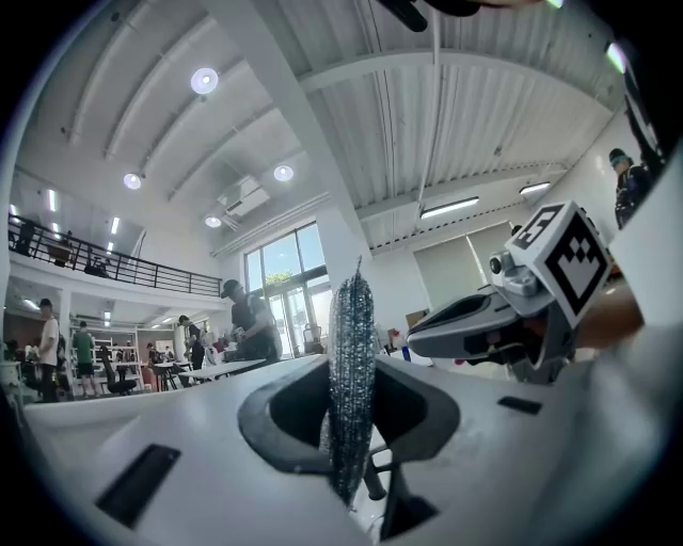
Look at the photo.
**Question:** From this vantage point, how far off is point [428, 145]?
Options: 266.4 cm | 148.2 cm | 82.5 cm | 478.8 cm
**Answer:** 148.2 cm

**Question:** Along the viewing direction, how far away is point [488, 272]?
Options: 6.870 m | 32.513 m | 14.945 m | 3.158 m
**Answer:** 3.158 m

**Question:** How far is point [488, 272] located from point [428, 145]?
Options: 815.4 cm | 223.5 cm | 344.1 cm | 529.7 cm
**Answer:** 344.1 cm

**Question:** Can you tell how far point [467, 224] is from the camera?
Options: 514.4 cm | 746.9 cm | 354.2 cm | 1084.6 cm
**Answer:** 354.2 cm

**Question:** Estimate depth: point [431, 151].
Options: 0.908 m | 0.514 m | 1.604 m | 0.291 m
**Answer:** 1.604 m

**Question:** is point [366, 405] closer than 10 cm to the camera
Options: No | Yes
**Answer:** Yes

